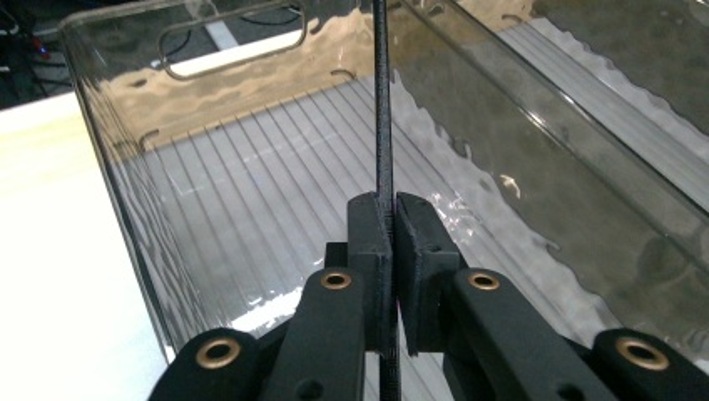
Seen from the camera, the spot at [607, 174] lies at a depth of 14.0cm.
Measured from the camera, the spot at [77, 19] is 15.7cm away.
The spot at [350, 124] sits 23.7cm from the camera.
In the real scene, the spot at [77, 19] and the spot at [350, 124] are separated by 14.6cm, point to point.
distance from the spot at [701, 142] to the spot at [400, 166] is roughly 21.9cm
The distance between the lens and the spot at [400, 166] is 22.3cm.
